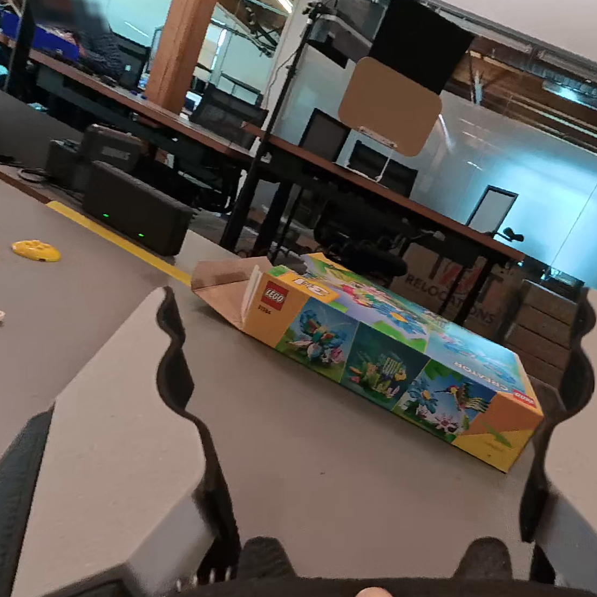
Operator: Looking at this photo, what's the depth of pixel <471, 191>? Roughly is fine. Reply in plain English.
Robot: The depth is 354 cm.
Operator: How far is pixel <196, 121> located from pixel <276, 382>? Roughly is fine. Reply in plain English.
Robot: 280 cm
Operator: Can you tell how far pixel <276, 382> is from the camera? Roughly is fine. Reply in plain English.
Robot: 34 cm.
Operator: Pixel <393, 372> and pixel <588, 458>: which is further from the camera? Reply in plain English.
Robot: Pixel <393, 372> is further.
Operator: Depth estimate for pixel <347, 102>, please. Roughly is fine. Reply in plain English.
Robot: About 159 cm.
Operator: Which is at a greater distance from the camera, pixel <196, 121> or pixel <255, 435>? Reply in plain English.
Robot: Pixel <196, 121> sits farther back.
